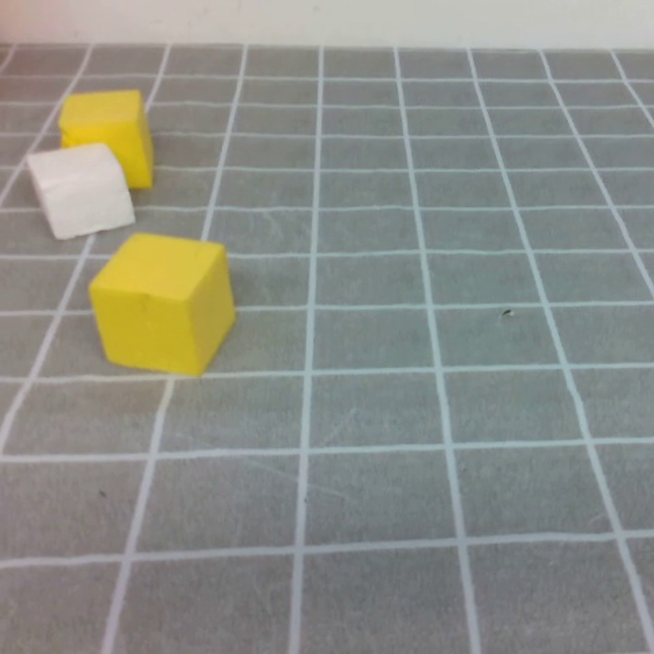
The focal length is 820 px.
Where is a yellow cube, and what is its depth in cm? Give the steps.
Location: (161, 296)
Opposite edges: (90, 294), (235, 313)
Apparent size = sqrt((235 - 90)^2 + (313 - 294)^2) = 146 px
Physical size: about 5.3 cm
Depth = focal length * physical size / apparent size = 820 * 5.3 / 146 = 29.8 cm
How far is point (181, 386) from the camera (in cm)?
29.6
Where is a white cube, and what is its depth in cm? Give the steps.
Location: (79, 183)
Opposite edges: (71, 148), (90, 232)
Apparent size = sqrt((90 - 71)^2 + (232 - 148)^2) = 86 px
Physical size: about 3.7 cm
Depth = focal length * physical size / apparent size = 820 * 3.7 / 86 = 35.3 cm
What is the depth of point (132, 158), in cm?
39.0
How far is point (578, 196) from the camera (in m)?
0.414
